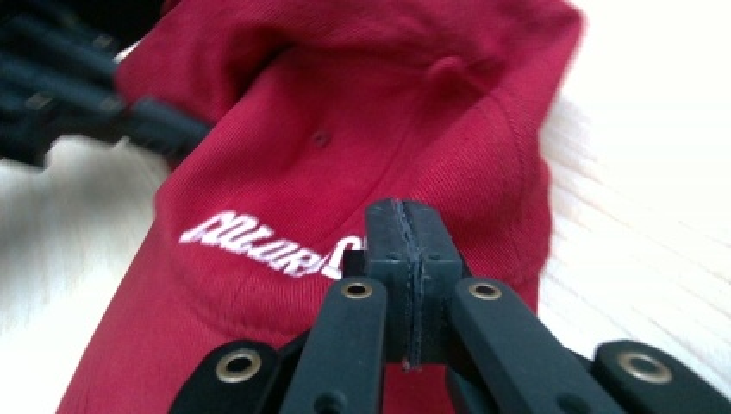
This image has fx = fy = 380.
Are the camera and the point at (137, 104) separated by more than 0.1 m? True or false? True.
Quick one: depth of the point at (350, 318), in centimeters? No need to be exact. 6 cm.
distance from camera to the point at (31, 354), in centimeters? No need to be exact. 16 cm.
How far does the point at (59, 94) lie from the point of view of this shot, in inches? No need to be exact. 6 in.
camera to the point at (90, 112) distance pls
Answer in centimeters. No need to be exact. 15 cm.
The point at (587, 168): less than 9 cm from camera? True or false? False.
